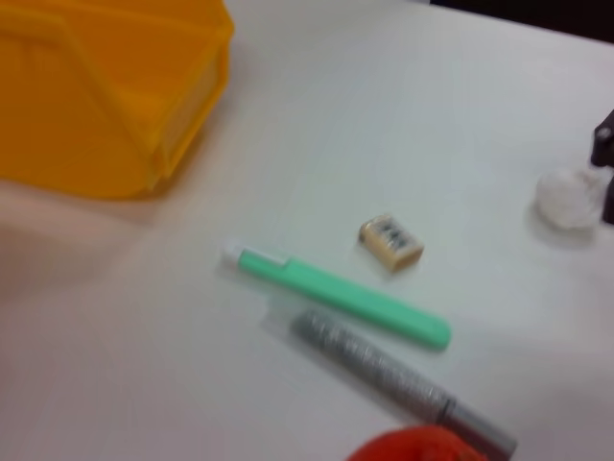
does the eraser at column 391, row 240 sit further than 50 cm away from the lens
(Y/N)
N.
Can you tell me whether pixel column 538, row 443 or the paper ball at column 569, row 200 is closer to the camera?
Pixel column 538, row 443.
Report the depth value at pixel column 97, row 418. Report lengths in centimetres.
25.8 cm.
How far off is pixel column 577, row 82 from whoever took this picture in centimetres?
49.4 cm.
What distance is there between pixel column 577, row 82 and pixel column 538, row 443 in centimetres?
34.1 cm.
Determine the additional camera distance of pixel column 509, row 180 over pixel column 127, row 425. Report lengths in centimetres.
14.1 cm.
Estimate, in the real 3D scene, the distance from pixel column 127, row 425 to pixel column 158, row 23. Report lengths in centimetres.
25.6 cm.
